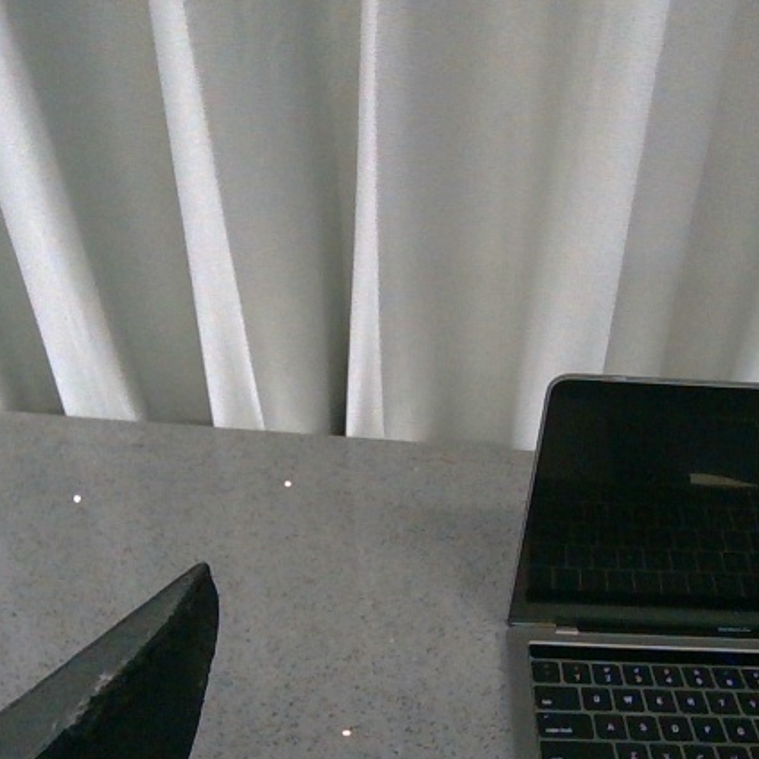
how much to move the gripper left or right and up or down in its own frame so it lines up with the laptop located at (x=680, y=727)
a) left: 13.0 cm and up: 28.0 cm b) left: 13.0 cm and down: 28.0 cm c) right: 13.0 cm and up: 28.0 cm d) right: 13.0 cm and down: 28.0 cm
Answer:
d
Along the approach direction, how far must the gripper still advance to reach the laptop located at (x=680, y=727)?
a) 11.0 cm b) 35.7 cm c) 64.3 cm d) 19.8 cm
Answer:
d
